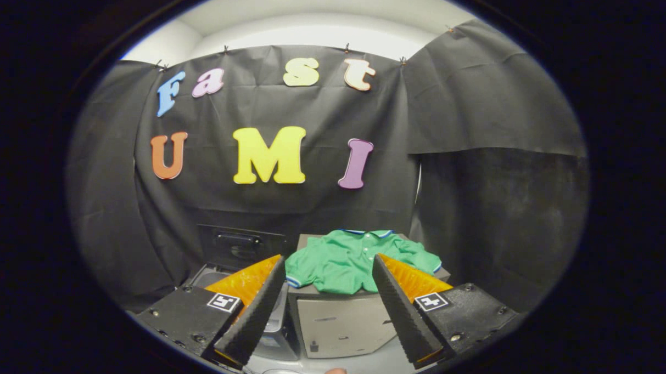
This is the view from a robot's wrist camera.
Between the surface at (325, 146) and the green polo shirt near (353, 260), how far is it? Round it. Spell it out.
Twenty-six inches
What's the camera's distance to the green polo shirt near (353, 260)? Round it. Spell it out.
Fifteen inches
Depth estimate for the surface at (273, 253), please. Round it. Spell it out.
Twenty-three inches
Depth of the washing machine near (216, 274) from the viewer? Round it. Spell it out.
Twenty-one inches
Tell me which of the surface at (325, 146) and the surface at (452, 96) sits nearer to the lens.
The surface at (452, 96)
Tell me how far into the scene the surface at (221, 247) sits, measured from the camera. Round it. Spell it out.
Twenty-two inches
